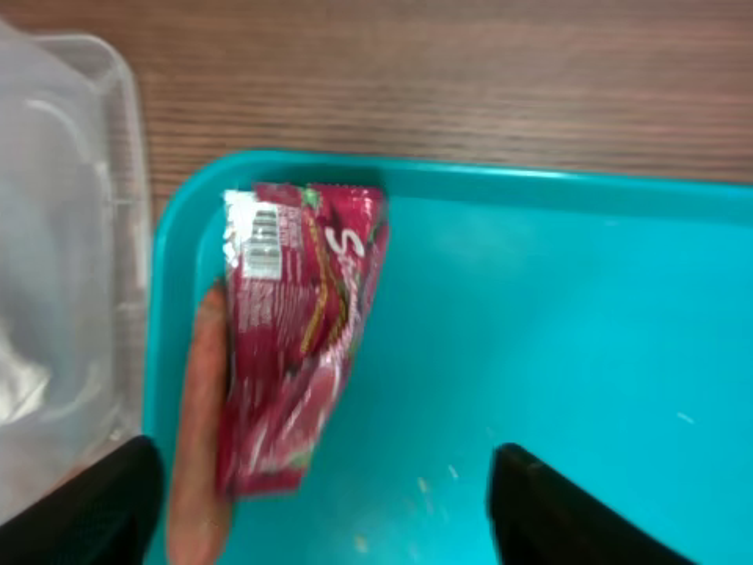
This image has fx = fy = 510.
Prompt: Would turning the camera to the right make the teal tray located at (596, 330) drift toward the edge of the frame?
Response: no

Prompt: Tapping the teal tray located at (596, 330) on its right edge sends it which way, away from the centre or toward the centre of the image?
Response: toward the centre

